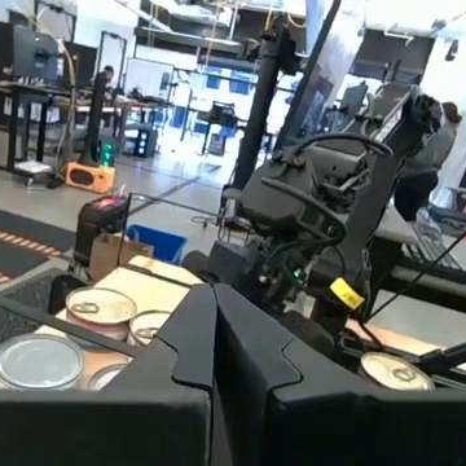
| finger-to-can near 36,360 gap | 34 cm |
| hand lateral shift for the tin near 100,308 | left 10 cm |
| fingertip plane to the tin near 100,308 | 35 cm |
